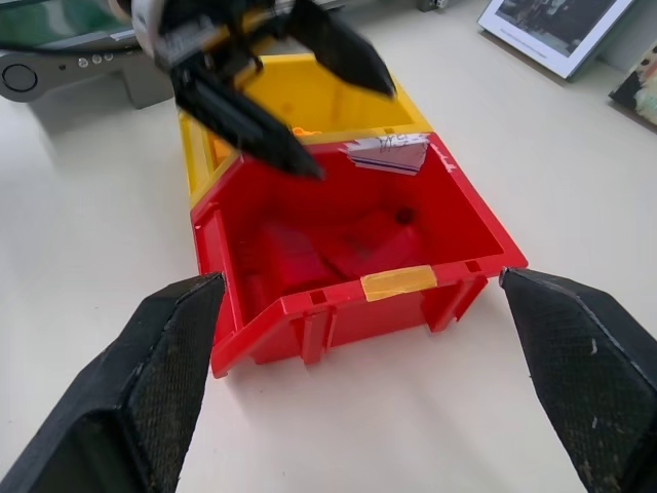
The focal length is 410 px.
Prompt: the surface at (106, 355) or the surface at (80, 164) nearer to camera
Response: surface at (106, 355)

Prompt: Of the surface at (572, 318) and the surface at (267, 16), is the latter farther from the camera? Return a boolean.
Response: true

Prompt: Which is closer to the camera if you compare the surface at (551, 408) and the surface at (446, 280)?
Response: surface at (551, 408)

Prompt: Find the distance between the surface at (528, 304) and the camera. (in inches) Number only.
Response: 3.6

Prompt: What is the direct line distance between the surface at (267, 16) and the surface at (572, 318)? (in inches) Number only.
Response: 8.4

